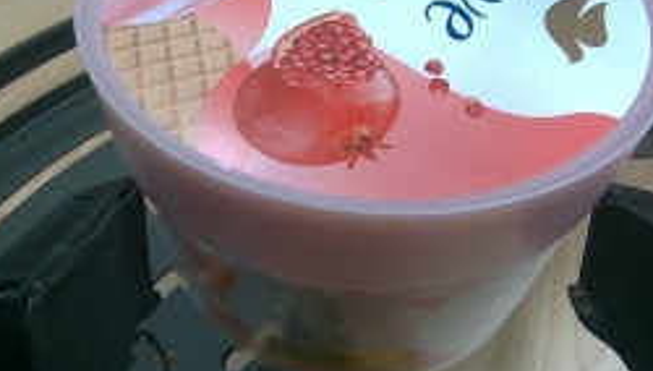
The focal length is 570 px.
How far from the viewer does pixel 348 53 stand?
2.99 inches

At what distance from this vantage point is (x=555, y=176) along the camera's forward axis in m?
0.066

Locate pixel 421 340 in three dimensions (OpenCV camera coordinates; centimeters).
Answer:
(1.5, 2.5, 9.1)

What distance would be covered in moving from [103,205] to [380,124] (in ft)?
0.141

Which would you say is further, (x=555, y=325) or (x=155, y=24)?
(x=555, y=325)

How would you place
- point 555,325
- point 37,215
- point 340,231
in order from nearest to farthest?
1. point 340,231
2. point 555,325
3. point 37,215

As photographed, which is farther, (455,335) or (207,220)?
(455,335)

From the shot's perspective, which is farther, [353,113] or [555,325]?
[555,325]

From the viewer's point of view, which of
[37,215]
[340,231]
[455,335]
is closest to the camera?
[340,231]

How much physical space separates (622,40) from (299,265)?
0.053 m

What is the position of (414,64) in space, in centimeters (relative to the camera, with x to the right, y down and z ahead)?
(1.1, -1.6, 7.5)

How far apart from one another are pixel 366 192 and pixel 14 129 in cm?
23.5

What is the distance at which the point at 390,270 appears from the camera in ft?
0.228

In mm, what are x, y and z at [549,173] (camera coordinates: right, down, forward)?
(26, -1, 66)

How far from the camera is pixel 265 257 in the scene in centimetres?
7.3

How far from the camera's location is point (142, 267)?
88mm

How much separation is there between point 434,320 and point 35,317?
0.179 feet

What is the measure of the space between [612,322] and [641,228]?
16mm

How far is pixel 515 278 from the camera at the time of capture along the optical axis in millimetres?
87

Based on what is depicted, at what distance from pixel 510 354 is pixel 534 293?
24 mm

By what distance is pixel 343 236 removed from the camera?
65 mm

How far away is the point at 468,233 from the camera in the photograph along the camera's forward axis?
6.5 cm

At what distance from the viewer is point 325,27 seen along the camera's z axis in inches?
3.09
